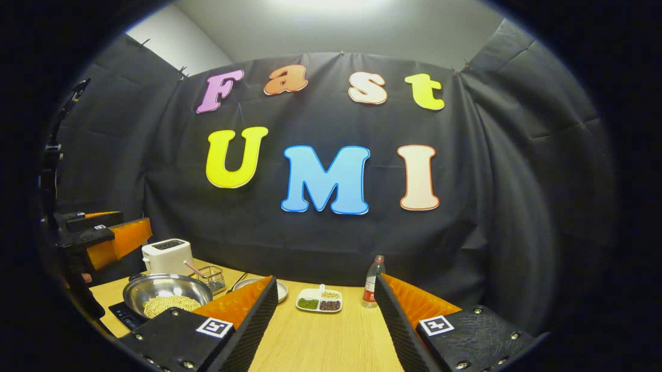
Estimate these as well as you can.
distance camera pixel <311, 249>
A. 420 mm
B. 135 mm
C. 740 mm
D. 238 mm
C
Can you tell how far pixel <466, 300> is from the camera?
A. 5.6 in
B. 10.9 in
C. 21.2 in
C
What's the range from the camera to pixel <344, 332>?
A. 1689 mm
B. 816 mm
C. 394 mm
C
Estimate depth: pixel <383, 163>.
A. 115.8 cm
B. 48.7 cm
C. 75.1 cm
C
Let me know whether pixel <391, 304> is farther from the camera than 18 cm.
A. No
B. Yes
A
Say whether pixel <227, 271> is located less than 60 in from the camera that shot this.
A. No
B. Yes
B
